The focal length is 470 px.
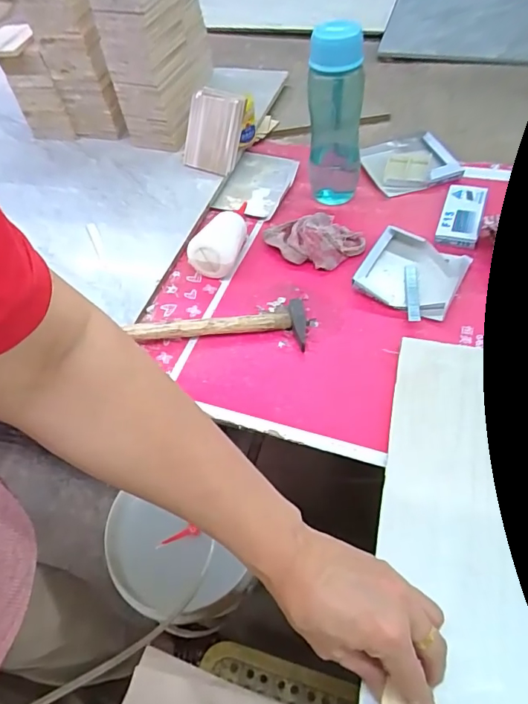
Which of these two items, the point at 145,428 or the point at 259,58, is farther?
the point at 259,58

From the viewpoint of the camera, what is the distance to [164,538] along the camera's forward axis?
31.64 inches

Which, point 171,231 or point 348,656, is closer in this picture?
point 348,656

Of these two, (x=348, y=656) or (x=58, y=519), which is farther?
(x=58, y=519)

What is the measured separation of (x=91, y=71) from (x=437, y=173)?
609 millimetres

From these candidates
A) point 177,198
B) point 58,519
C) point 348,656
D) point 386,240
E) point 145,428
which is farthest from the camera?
point 58,519

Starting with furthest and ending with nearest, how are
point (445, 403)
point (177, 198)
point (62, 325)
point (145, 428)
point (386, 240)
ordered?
point (177, 198) → point (386, 240) → point (445, 403) → point (145, 428) → point (62, 325)

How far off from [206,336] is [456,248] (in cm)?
36.5

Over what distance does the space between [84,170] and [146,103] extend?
0.549 feet

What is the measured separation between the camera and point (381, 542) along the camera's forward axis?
42.5 centimetres

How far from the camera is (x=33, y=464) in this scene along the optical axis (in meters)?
1.285

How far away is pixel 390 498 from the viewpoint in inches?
17.56

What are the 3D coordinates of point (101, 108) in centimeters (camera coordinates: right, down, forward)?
(-29.8, -44.7, 86.2)

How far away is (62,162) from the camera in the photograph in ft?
2.877

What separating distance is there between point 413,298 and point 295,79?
26.70 inches

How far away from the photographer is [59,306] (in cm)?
25.1

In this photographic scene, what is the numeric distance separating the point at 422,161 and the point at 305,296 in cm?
36.3

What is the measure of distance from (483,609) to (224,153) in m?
0.717

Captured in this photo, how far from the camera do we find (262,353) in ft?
1.898

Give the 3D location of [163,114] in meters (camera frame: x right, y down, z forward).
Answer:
(-0.170, -0.404, 0.801)

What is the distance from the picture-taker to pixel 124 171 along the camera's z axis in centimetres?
83.8

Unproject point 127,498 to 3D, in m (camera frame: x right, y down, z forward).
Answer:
(-0.247, 0.265, 0.852)

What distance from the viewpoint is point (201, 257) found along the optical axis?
2.100ft
